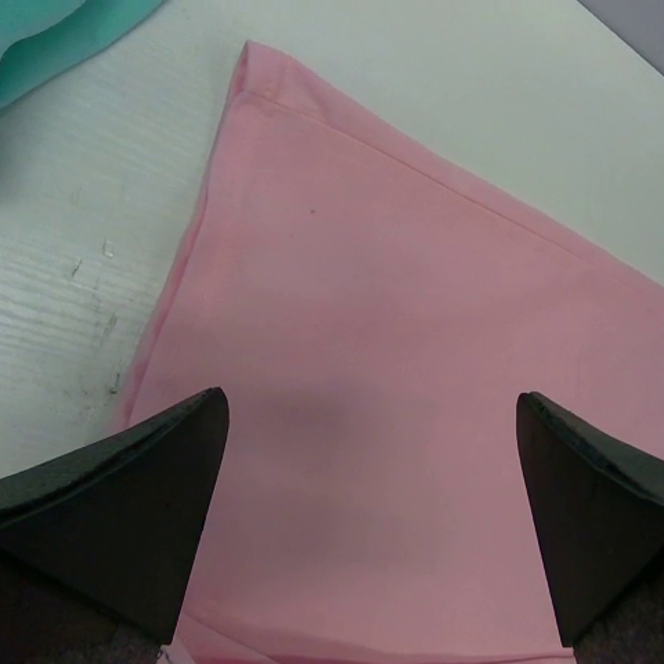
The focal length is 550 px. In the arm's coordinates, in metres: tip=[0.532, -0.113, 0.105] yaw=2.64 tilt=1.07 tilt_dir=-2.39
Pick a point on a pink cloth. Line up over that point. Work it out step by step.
Pink cloth: at (374, 300)
Spot straight below the gripper: (281, 397)
Error right in the picture ≈ 0.040 m
Error up in the picture ≈ 0.043 m
Picture right, in the arm's axes = (cos(yaw), sin(yaw)) = (cos(2.64), sin(2.64)) = (-0.877, 0.481)
Picture up, in the arm's axes = (-sin(yaw), cos(yaw)) = (-0.481, -0.877)
Move = error right · picture right + error up · picture up = 0.040 · (-0.877, 0.481) + 0.043 · (-0.481, -0.877) = (-0.056, -0.018) m
New position = tip + move = (0.532, -0.113) + (-0.056, -0.018) = (0.476, -0.131) m
Distance to move = √((-0.056)² + (-0.018)²) = 0.059 m
Lined up before the move (within 0.02 m)? 0.059 ≥ 0.02, so no
